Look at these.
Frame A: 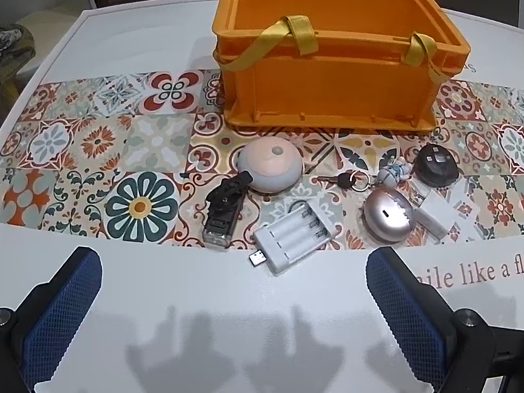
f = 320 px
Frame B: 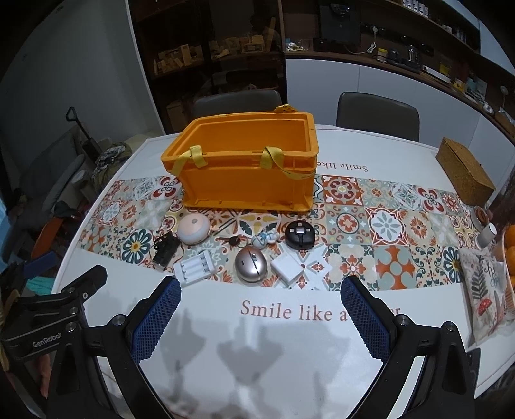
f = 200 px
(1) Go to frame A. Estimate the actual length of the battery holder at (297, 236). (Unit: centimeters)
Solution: 8.9 cm.
